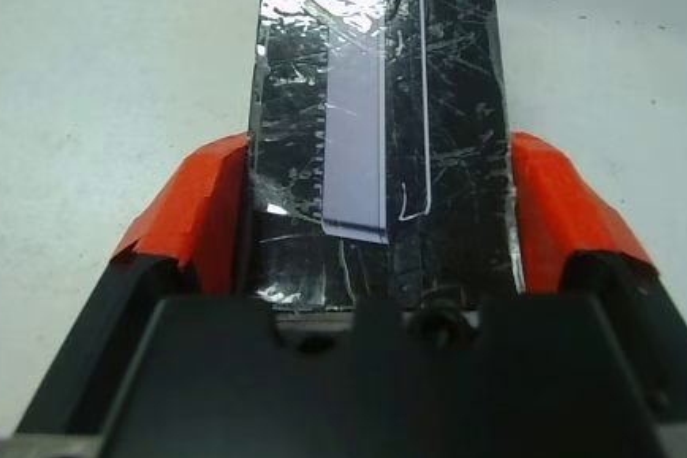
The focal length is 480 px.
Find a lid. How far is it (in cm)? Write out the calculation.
Position in the image: (375, 76)
Edges: (251, 85), (503, 80)
Apparent span = sqrt((503 - 251)^2 + (85 - 80)^2) = 252 px
Actual span: about 6.2 cm
Depth = focal length * actual span / apparent span = 480 * 6.2 / 252 = 11.8 cm
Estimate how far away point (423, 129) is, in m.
0.113
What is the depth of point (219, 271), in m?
0.096
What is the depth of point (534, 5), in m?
0.190
